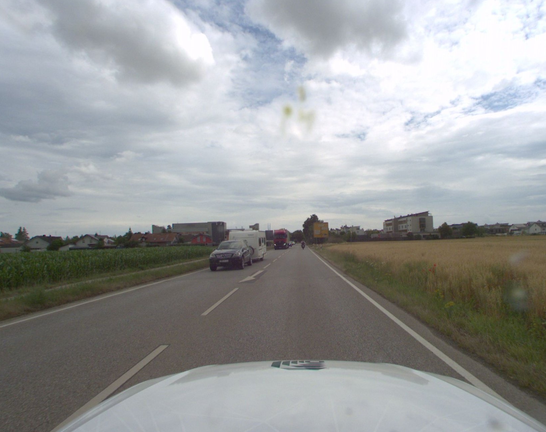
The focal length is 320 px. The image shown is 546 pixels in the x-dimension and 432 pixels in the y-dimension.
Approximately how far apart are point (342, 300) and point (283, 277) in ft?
18.4

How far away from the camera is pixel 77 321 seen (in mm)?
6814

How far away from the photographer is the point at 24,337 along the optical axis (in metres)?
5.78

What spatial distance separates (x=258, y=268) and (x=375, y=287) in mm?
9522

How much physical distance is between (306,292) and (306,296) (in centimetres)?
76

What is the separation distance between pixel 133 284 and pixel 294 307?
8343 millimetres

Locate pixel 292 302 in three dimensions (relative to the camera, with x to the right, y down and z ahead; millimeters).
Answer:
(498, 2110, 7841)

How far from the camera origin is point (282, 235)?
67053 millimetres

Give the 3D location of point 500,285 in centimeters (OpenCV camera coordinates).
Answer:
(498, 150, 668)

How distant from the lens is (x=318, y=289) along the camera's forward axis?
9.71 m

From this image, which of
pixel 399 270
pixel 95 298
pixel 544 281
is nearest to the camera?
pixel 544 281

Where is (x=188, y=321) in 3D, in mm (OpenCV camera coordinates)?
(-1591, 2005, 6201)

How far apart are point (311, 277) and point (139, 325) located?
26.5 feet

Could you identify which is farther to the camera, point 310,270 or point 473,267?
point 310,270

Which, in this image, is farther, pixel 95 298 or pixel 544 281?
pixel 95 298

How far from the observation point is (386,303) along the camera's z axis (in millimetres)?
7371

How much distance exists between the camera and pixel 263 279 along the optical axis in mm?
12802

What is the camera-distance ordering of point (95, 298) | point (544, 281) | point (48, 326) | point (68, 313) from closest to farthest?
point (544, 281)
point (48, 326)
point (68, 313)
point (95, 298)

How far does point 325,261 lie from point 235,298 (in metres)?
15.1

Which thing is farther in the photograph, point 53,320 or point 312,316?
point 53,320

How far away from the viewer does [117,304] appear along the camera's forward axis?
8.62 m

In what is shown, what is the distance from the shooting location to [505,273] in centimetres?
811

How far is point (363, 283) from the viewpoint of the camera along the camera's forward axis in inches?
434
